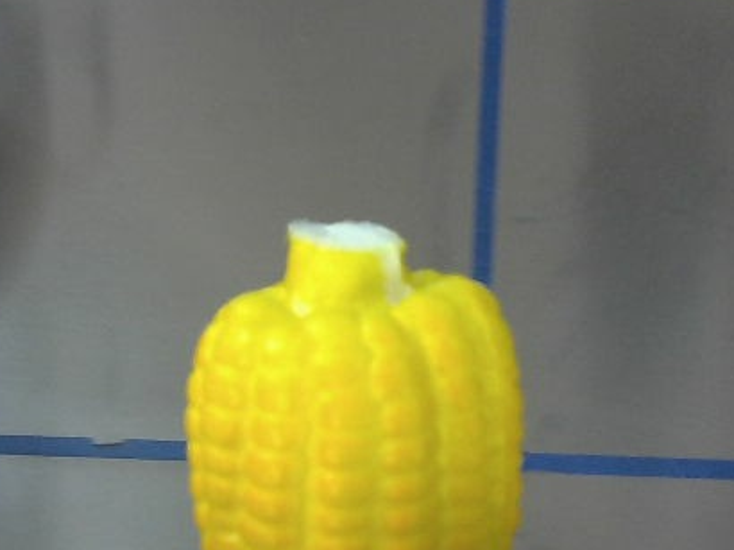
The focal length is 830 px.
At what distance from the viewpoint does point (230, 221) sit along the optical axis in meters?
0.395

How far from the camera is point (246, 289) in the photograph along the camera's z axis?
1.307 ft

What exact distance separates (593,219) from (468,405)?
317 millimetres

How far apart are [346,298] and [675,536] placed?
371 millimetres

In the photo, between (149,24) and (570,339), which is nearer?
(149,24)

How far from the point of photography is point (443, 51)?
0.398 meters

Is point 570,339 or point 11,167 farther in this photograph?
point 570,339

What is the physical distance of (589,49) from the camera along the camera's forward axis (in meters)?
0.404

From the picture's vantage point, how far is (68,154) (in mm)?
386

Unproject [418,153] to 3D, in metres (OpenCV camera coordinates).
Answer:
(0.024, -0.058, 0.401)

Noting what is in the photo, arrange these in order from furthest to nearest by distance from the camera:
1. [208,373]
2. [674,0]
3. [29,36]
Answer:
[674,0] > [29,36] > [208,373]

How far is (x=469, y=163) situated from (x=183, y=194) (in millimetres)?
137

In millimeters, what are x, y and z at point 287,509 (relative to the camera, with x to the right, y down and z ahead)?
(-10, 31, 107)

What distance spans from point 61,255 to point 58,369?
0.056 metres

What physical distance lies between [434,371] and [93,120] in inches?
12.59

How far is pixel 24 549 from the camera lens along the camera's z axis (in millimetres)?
398

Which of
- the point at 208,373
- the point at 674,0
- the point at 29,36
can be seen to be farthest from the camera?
the point at 674,0

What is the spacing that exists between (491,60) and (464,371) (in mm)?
313

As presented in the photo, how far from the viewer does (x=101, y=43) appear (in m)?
0.384

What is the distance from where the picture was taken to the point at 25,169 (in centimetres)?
38.5

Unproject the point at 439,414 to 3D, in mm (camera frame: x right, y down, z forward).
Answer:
(9, 18, 110)

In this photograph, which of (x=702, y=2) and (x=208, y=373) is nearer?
(x=208, y=373)

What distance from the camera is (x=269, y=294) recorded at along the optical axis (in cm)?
11.8
